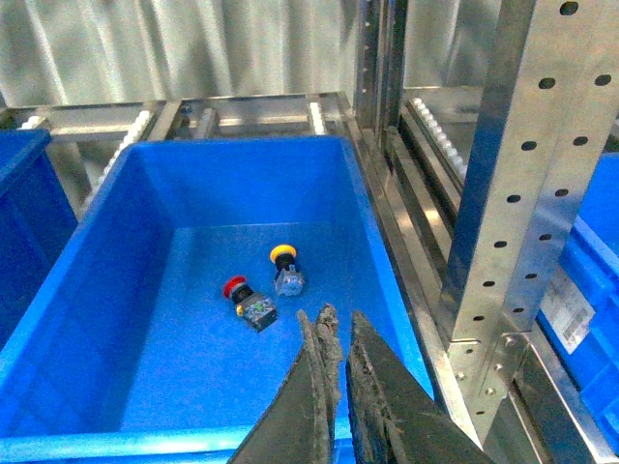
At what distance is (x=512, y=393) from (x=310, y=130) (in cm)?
77.3

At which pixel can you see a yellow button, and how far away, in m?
(286, 269), 0.567 m

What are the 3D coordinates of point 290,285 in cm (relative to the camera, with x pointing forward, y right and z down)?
(55.0, -2.7, 6.9)

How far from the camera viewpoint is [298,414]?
0.065m

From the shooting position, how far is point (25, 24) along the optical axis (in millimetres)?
946

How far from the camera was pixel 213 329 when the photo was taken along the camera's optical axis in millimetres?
524

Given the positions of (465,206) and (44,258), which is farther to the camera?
(44,258)

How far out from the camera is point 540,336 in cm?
44.9

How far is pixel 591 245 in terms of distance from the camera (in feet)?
1.185

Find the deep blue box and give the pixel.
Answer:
[97,290]

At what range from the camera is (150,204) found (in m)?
0.630

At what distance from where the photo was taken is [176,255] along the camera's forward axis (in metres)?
0.645

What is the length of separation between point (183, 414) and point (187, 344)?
0.316ft

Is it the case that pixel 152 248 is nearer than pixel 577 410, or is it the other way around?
pixel 577 410

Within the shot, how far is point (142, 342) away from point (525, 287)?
462 mm

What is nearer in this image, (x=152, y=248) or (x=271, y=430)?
(x=271, y=430)

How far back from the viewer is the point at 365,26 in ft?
2.802

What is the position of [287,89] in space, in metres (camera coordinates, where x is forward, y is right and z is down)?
(1.072, -0.062, -0.412)

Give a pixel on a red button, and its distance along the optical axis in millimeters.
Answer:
(248, 300), 533 millimeters

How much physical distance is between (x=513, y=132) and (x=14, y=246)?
60.4cm
